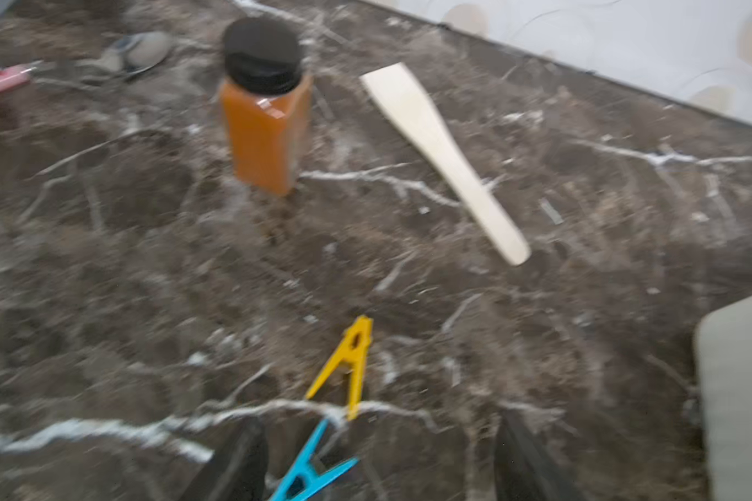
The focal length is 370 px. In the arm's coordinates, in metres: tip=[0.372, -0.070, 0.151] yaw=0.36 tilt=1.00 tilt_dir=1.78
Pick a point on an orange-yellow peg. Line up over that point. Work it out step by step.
Orange-yellow peg: at (359, 353)
Going straight down, the gripper lands at: (324, 445)
Error right in the picture ~ 0.018 m
Error up in the picture ~ 0.049 m
Picture right, in the arm's axes = (cos(yaw), sin(yaw)) = (cos(0.36), sin(0.36)) = (0.936, 0.352)
Picture up, in the arm's axes = (-sin(yaw), cos(yaw)) = (-0.352, 0.936)
Move = error right * picture right + error up * picture up = 0.018 * (0.936, 0.352) + 0.049 * (-0.352, 0.936) = (0.000, 0.052) m
Goal = tip + move = (0.372, -0.070) + (0.000, 0.052) = (0.372, -0.018) m
Length of the move = sqrt(0.000**2 + 0.052**2) = 0.052 m
Lined up to begin with (within 0.02 m)? 0.052 >= 0.02, so no
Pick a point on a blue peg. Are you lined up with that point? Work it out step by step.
Blue peg: at (307, 476)
Going straight down, the gripper lands at: (324, 445)
Error right in the picture ~ -0.009 m
Error up in the picture ~ -0.014 m
Picture right, in the arm's axes = (cos(yaw), sin(yaw)) = (cos(0.36), sin(0.36)) = (0.936, 0.352)
Picture up, in the arm's axes = (-sin(yaw), cos(yaw)) = (-0.352, 0.936)
Move = error right * picture right + error up * picture up = -0.009 * (0.936, 0.352) + (-0.014) * (-0.352, 0.936) = (-0.003, -0.016) m
Goal = tip + move = (0.372, -0.070) + (-0.003, -0.016) = (0.369, -0.086) m
Length of the move = sqrt((-0.003)**2 + (-0.016)**2) = 0.016 m
Lined up (within 0.02 m)? 0.016 < 0.02, so yes
